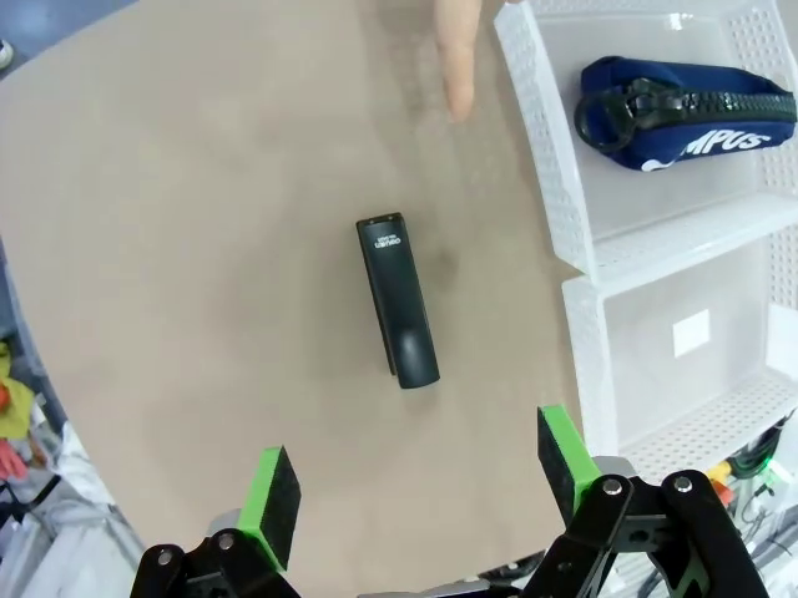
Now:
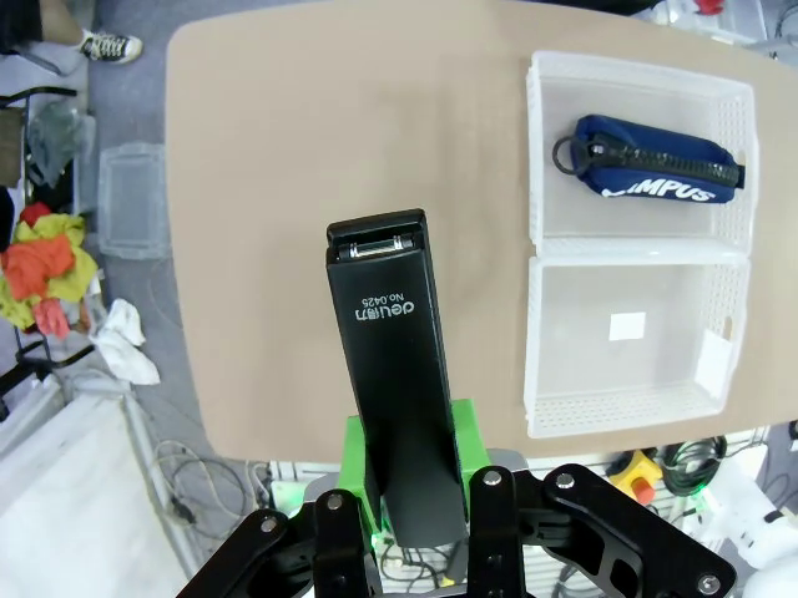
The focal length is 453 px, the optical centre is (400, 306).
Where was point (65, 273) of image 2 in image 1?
[4, 409]
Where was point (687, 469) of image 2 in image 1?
[749, 447]
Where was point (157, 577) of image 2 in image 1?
out of view
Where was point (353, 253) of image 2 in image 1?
moved
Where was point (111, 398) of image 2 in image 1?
[94, 524]
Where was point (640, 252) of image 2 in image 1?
[710, 237]
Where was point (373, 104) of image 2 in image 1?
[276, 113]
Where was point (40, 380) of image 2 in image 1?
[19, 522]
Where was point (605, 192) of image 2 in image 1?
[648, 164]
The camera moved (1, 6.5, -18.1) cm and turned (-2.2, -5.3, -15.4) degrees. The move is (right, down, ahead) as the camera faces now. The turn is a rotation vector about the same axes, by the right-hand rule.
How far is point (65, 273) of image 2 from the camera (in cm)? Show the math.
In image 1: (4, 409)
Lens distortion: too large to triangulate
Depth ≈ 123.1 cm
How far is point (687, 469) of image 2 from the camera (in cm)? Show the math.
In image 1: (749, 447)
Lens distortion: too large to triangulate
Depth ≈ 74.1 cm
